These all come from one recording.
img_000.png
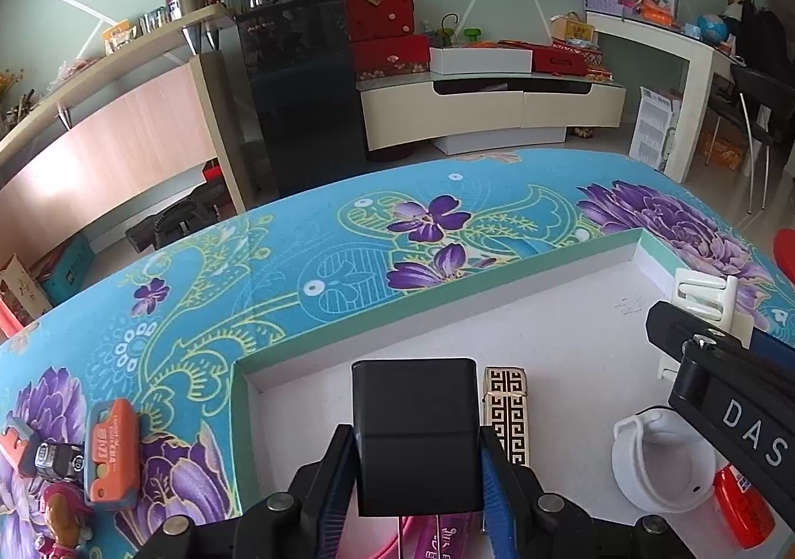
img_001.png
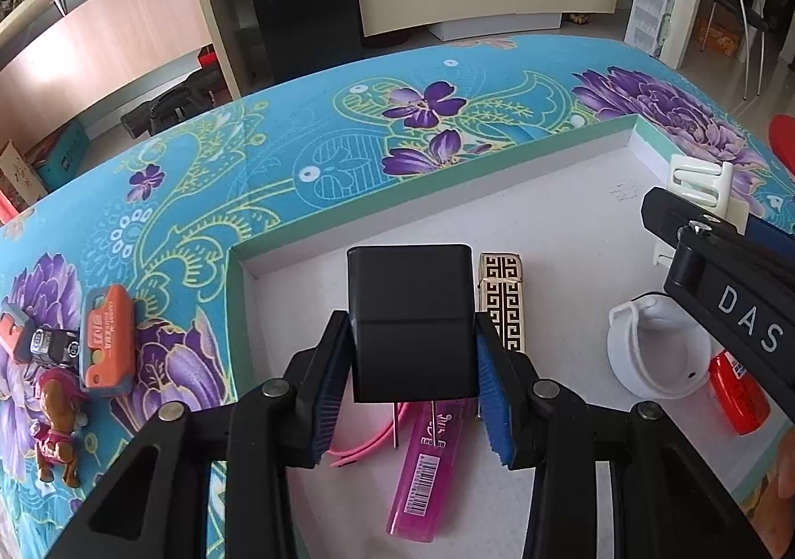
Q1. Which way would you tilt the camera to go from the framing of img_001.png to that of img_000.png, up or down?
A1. up

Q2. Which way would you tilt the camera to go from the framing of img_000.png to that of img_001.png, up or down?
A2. down

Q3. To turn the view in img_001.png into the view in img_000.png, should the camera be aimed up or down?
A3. up

